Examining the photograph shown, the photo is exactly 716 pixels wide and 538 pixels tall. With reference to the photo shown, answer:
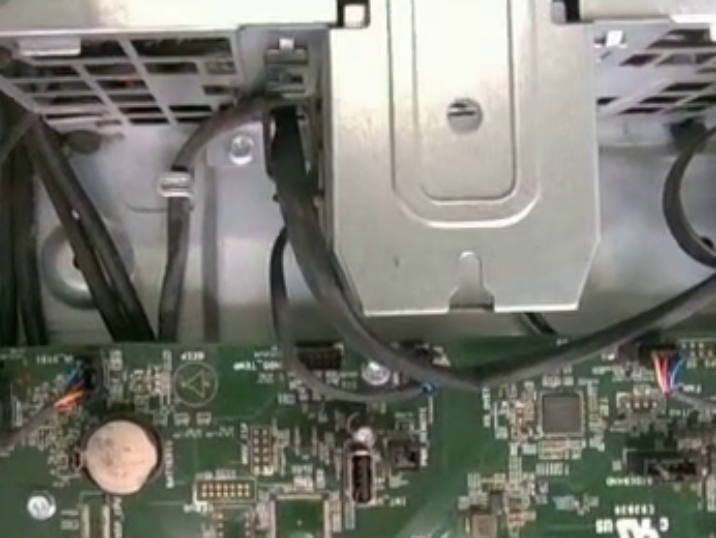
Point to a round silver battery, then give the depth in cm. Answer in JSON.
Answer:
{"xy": [118, 452], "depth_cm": 21.7}

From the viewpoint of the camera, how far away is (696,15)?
160mm

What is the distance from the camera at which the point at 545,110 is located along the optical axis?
153 mm

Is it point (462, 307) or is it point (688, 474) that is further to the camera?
point (688, 474)

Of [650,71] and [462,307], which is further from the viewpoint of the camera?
[650,71]

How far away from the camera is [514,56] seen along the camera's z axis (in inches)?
5.99

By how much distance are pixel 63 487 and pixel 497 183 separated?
0.149 metres

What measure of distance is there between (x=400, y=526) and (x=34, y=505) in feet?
0.334

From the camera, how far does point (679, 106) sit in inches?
9.33

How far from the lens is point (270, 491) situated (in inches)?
8.93

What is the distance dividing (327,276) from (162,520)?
0.105 metres

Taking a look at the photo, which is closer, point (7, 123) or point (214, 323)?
point (7, 123)

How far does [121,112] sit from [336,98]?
0.089m

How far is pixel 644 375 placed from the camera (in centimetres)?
23.8

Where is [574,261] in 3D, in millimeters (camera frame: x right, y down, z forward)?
(39, -1, 153)

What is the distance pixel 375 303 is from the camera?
0.149 meters

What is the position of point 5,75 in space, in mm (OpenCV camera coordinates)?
(-77, -42, 173)

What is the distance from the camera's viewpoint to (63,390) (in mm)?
202
